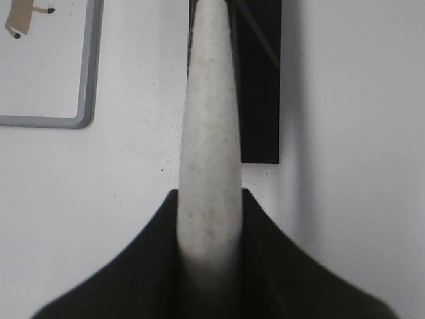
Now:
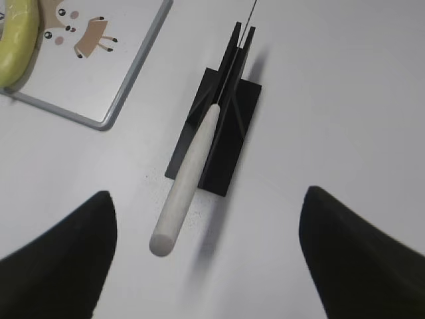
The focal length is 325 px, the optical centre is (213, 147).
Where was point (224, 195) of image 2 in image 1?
[275, 162]
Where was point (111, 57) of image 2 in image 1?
[57, 23]
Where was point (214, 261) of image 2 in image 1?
hidden
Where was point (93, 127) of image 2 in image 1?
[67, 127]
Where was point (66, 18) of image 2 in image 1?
out of view
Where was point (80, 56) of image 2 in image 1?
[18, 36]
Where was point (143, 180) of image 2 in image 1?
[157, 177]
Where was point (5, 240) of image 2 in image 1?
[19, 302]
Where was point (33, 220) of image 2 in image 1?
[41, 270]
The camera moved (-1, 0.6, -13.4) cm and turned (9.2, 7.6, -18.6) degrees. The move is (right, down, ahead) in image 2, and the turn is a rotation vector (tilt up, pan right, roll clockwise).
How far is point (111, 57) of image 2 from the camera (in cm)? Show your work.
Same point in image 1: (57, 23)
Lens distortion: small
With the camera's turn undone = (57, 23) rotated by (-9.2, -7.6, 18.6) degrees = (53, 24)
Shift in x = 53 - 111 = -58 px
Pixels from centre = 53 - 213 = -160 px
Depth = (focal length * move right - pixels from centre * move ahead) / shift = (325 * (-1) - (-160) * (-13.4)) / (-58) = (-325 - 2144) / (-58) = -2469 / (-58) = 42.6 cm
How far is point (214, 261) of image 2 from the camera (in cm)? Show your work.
Same point in image 1: hidden, so can't triangulate
Depth by eye ~ 37.8 cm
